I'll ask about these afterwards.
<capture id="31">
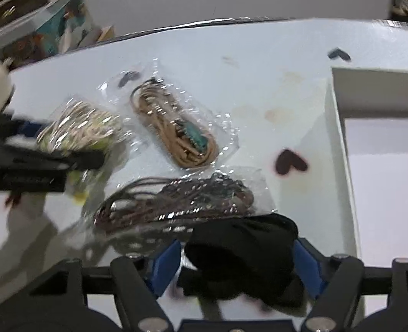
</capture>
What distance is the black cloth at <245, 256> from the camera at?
15.1cm.
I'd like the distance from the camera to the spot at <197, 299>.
18.1cm.
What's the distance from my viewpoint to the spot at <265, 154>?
23.7cm.
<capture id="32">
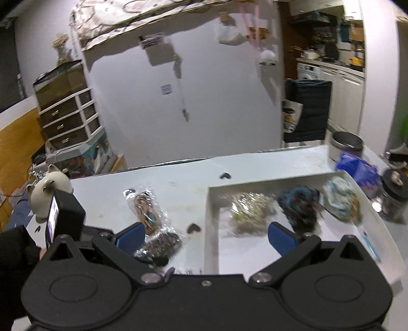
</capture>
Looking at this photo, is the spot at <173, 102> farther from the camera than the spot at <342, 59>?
Nope.
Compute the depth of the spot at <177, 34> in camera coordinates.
79.2cm.
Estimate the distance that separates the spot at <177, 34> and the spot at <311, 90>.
88.7cm.
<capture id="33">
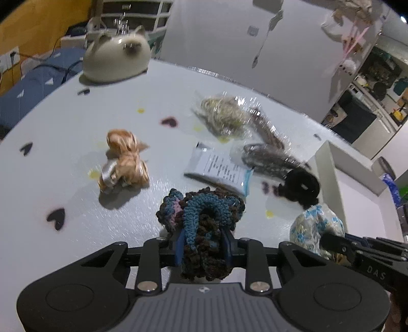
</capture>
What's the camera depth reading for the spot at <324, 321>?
3.7cm.
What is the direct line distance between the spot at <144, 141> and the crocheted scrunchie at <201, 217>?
19.0cm.
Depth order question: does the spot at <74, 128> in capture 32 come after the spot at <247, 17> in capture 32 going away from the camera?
Yep.
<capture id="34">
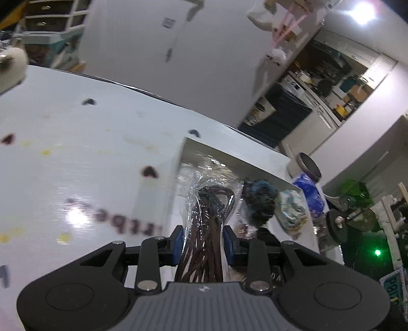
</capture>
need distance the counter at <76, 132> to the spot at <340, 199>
194.1cm.
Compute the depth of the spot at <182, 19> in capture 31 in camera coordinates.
97.6cm.
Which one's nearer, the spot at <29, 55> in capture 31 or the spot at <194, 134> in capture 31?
The spot at <194, 134> in capture 31.
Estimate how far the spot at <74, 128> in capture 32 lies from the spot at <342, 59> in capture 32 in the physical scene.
316.2cm.
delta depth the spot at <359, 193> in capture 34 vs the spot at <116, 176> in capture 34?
105.3cm.
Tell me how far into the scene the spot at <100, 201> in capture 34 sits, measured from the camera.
24.5cm.
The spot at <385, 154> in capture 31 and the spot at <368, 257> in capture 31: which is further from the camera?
The spot at <385, 154> in capture 31.
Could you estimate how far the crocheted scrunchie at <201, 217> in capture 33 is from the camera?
14.6cm.
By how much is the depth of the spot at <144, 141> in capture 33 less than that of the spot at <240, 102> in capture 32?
75.9cm.
